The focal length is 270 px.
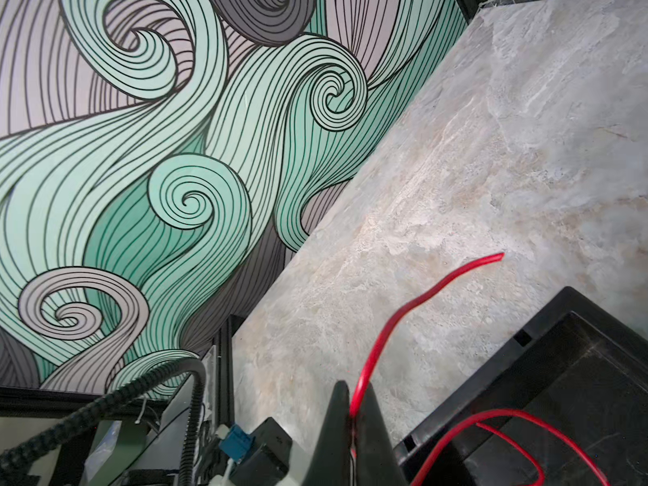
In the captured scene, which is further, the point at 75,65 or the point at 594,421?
the point at 75,65

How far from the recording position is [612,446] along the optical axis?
143 millimetres

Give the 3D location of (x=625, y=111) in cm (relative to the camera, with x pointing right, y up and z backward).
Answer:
(25.3, 10.4, -20.2)

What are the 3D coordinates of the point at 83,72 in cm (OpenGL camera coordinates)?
(-30.2, 20.3, -38.0)

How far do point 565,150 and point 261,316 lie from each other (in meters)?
0.495

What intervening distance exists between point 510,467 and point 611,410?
0.072 m

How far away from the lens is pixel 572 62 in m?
0.254

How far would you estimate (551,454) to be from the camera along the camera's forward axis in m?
0.162

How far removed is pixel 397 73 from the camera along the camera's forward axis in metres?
0.478

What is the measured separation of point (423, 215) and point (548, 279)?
0.490ft

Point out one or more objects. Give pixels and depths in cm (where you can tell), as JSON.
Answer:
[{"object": "red wire", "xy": [405, 309]}, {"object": "black bin", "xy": [542, 333], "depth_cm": 13.0}]

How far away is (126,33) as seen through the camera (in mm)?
370

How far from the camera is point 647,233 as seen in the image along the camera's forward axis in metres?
0.166

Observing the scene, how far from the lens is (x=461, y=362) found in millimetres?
228

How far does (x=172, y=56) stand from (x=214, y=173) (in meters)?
0.157

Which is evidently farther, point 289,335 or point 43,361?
point 43,361

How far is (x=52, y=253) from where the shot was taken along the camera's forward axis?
47.9cm

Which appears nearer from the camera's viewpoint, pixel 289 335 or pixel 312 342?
pixel 312 342
